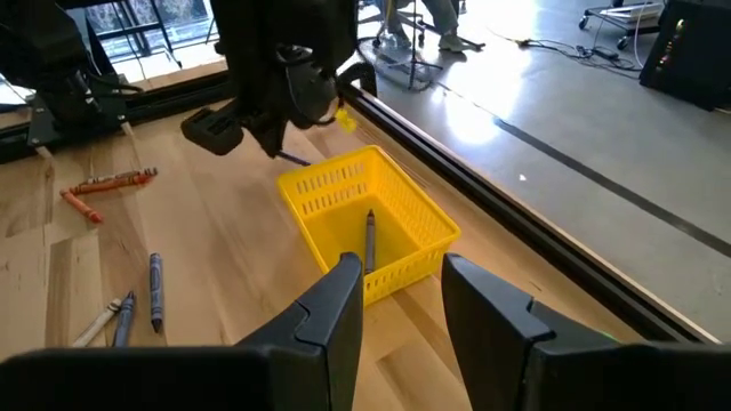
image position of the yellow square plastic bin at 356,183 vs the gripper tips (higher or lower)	Higher
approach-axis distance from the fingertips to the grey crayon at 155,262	22 centimetres
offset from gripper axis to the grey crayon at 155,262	Left 22 centimetres, down 12 centimetres
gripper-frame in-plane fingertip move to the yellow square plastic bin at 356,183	Left 3 centimetres, down 6 centimetres
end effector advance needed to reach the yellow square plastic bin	29 centimetres
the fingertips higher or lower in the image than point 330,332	Higher
